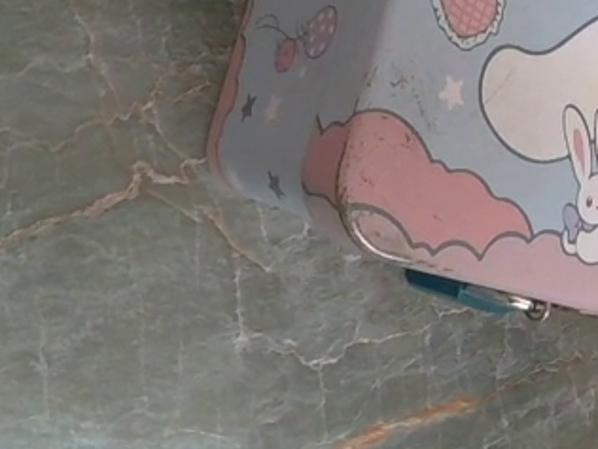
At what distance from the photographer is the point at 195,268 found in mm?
197

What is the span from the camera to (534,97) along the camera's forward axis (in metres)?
0.14

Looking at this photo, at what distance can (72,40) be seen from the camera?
17.4 cm

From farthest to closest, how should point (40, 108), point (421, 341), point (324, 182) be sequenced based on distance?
1. point (421, 341)
2. point (40, 108)
3. point (324, 182)

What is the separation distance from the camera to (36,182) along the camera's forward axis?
17.6 centimetres

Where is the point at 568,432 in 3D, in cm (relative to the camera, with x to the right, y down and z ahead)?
(10.0, 7.7, 27.3)

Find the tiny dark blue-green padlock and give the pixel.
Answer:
[472, 288]

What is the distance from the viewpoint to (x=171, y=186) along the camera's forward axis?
7.50 inches

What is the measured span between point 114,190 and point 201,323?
4.2 cm

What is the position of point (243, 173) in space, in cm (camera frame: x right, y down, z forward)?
(-1.3, -1.2, 17.3)

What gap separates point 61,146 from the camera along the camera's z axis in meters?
0.18

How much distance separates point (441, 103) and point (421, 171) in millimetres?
13

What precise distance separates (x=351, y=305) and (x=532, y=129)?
0.09 m

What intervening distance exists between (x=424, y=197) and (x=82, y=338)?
0.10 meters

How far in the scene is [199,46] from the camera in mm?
188

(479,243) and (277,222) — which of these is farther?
(277,222)

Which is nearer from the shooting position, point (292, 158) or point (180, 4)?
point (292, 158)

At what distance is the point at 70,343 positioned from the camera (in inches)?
7.32
